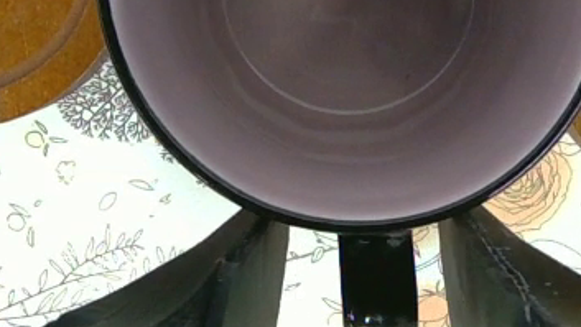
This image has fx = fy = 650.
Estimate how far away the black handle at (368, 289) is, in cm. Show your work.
Actual span ≈ 1.4 cm
Edge pixels: (341, 291), (415, 287)
Apparent span = √((415 - 341)² + (291 - 287)²) = 74 px
Distance from the camera = focal length × actual span / apparent span = 650 × 1.4 / 74 = 12.3 cm
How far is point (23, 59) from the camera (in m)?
0.19
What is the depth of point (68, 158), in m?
0.20
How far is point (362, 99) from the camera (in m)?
0.19
